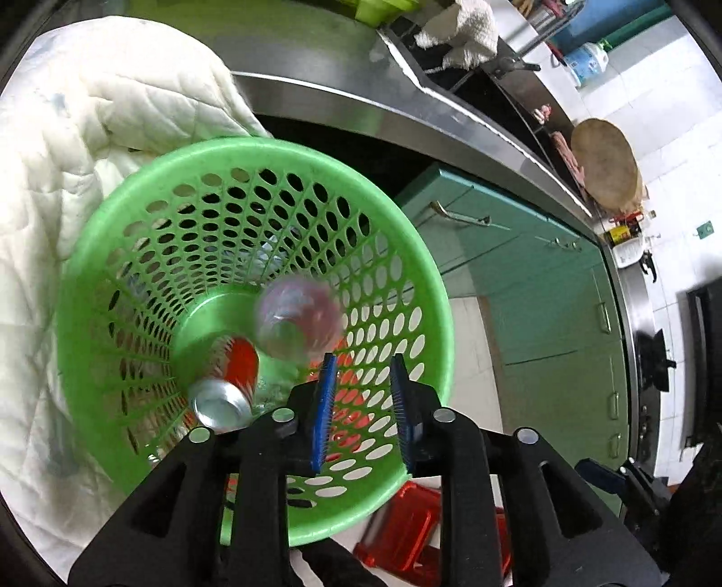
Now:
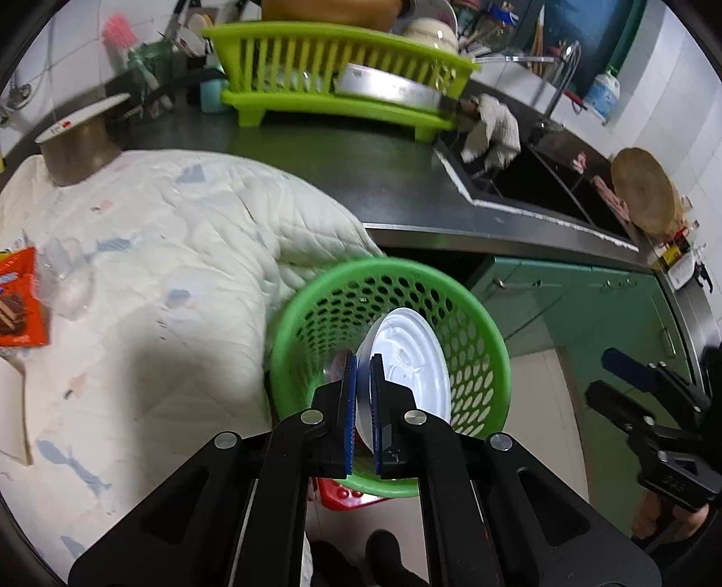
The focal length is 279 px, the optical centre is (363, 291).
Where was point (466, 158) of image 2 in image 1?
[421, 42]
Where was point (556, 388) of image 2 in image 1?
[475, 338]
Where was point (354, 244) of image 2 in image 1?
[210, 106]
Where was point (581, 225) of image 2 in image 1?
[546, 167]
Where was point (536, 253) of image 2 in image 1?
[496, 179]
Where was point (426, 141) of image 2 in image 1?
[370, 23]
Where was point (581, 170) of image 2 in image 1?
[542, 121]
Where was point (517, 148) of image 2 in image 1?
[492, 51]
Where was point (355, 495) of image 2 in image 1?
hidden
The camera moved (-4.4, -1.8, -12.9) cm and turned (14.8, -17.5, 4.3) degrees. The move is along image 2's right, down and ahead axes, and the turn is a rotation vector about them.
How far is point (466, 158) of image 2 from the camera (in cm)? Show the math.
In image 1: (421, 42)
Lens distortion: too large to triangulate
Depth ≈ 38.5 cm
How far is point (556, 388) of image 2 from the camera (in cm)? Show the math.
In image 1: (475, 338)
Lens distortion: too large to triangulate
Depth ≈ 107.8 cm
